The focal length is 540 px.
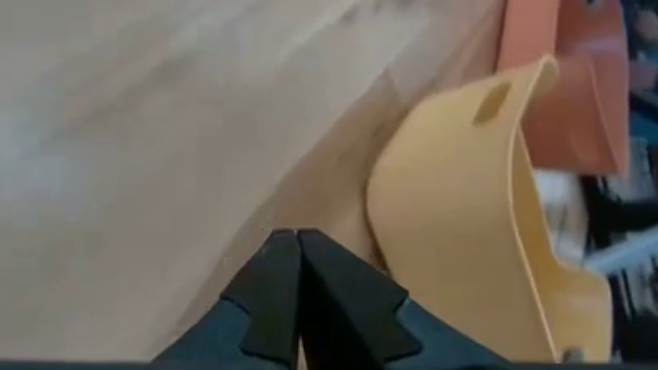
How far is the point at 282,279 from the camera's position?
0.081 metres

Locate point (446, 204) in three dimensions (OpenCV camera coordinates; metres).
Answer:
(0.052, 0.009, 0.256)

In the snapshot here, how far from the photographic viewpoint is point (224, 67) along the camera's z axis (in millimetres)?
213

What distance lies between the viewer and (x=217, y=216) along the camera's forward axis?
0.206 meters

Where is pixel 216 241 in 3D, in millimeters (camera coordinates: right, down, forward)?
(-44, 22, 204)

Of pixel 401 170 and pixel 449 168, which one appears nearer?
pixel 449 168

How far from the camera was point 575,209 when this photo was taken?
2.366 ft

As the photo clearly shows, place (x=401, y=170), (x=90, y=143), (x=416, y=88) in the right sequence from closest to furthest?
(x=90, y=143) < (x=401, y=170) < (x=416, y=88)

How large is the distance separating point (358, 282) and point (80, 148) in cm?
11.4

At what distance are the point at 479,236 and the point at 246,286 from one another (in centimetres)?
18.8

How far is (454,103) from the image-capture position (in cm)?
31.2

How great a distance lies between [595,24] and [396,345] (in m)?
0.619

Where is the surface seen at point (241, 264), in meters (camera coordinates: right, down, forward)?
(-0.036, 0.032, 0.215)

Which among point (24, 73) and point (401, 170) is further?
point (401, 170)

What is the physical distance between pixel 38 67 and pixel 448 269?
198mm

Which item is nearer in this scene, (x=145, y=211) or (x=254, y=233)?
(x=145, y=211)

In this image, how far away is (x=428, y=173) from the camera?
26.8 centimetres

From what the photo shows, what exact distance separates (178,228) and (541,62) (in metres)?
0.217

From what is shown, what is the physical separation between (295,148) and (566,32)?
0.461m

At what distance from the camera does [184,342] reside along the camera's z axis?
0.200ft

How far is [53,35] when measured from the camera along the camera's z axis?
152mm

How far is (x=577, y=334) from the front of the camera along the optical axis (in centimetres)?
39.2

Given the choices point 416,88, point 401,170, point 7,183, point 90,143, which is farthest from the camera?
point 416,88
